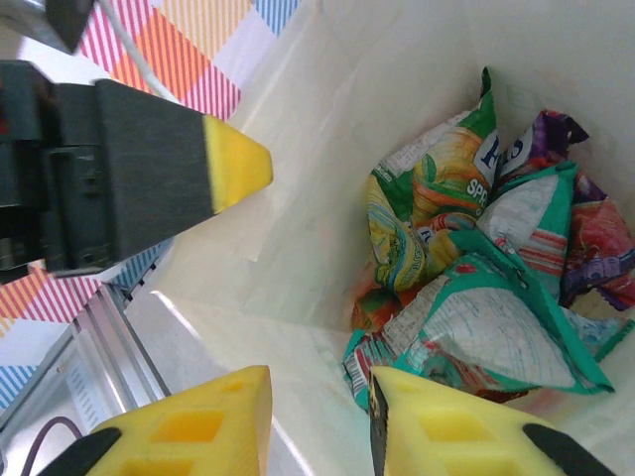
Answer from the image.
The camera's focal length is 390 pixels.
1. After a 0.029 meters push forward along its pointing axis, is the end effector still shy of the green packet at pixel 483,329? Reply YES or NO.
YES.
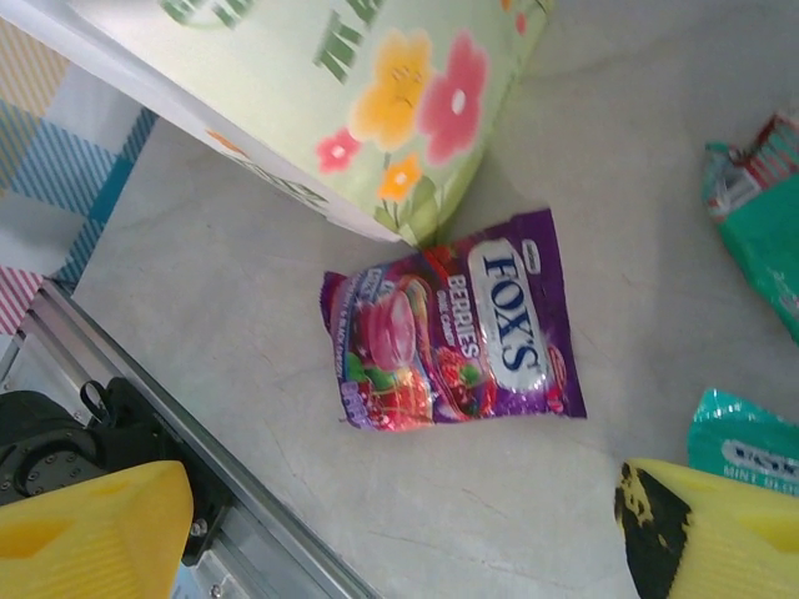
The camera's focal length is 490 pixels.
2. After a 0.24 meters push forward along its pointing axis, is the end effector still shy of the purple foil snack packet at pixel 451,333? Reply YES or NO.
NO.
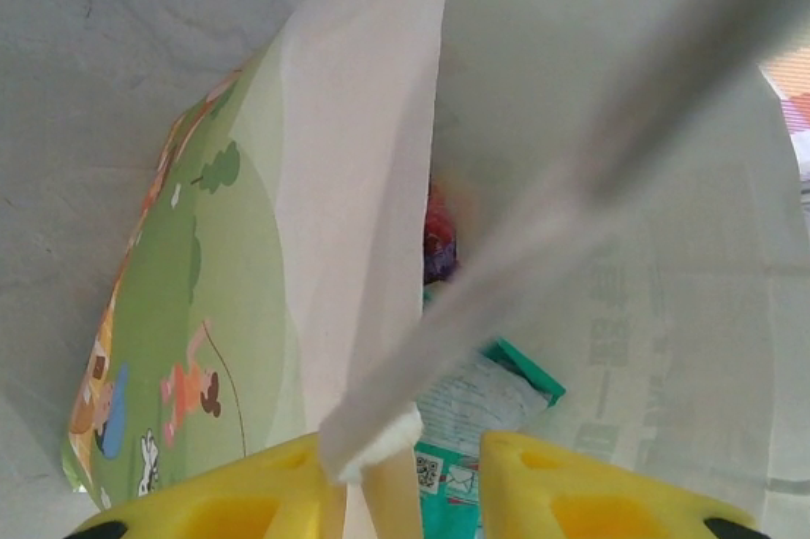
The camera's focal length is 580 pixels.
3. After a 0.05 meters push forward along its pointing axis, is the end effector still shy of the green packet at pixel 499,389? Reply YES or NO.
YES.
